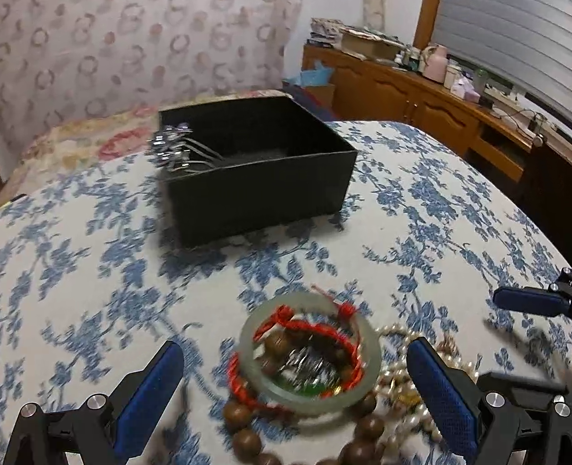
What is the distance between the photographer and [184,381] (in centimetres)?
11.8

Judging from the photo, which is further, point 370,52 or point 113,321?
point 370,52

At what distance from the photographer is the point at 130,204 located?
0.211 m

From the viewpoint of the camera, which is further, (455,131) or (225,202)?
(455,131)

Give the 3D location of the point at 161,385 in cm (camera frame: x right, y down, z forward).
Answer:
(-4.7, 5.5, 8.4)

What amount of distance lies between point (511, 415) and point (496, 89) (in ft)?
5.975

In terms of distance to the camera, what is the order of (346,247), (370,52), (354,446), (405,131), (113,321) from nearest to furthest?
1. (354,446)
2. (113,321)
3. (346,247)
4. (405,131)
5. (370,52)

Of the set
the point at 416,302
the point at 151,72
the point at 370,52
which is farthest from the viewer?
the point at 151,72

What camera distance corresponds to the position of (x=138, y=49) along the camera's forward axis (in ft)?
4.469

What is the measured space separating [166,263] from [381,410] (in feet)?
0.511

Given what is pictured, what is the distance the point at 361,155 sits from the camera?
0.995 ft

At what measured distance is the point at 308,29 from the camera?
1.812 meters

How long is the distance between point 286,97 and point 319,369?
0.790 feet

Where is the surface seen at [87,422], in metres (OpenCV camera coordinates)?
(-0.056, 0.050, 0.049)

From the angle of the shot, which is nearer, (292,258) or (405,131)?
(292,258)

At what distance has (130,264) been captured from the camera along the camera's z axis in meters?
0.167

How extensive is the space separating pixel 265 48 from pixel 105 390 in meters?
2.211

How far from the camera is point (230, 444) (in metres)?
0.099

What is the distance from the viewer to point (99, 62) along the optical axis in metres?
1.268

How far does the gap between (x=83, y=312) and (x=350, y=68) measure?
6.238ft

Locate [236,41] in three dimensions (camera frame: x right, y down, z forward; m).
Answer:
(-0.357, -1.378, 1.644)

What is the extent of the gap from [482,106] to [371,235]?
1.536m

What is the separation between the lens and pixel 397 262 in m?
0.189
